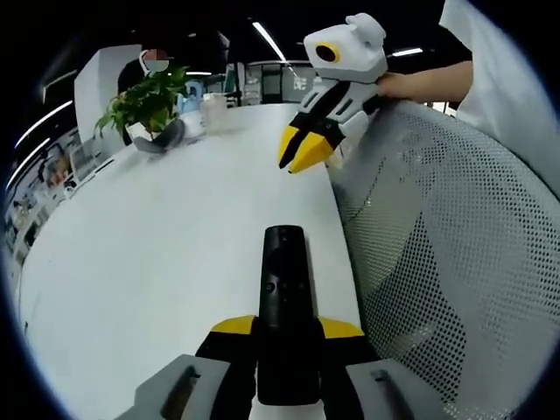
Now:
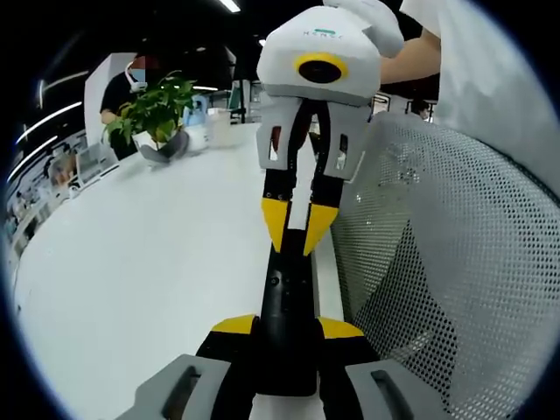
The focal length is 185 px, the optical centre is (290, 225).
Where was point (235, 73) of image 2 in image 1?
[229, 57]
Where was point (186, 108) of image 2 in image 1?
[180, 94]
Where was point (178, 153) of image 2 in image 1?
[174, 142]
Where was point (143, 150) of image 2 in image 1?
[138, 143]
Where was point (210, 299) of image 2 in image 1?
[222, 302]
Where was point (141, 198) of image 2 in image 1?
[138, 192]
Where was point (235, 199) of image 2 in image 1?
[238, 188]
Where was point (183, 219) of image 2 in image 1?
[184, 213]
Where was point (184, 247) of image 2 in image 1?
[188, 245]
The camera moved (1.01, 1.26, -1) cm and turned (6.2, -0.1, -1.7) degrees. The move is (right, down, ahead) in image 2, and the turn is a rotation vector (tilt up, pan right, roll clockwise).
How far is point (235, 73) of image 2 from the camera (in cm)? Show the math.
Same point in image 1: (229, 57)
Lens distortion: too large to triangulate
Depth by eye ≈ 134.8 cm
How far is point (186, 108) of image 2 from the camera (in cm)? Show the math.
Same point in image 1: (180, 94)
Lens distortion: too large to triangulate
Depth by eye ≈ 44.7 cm
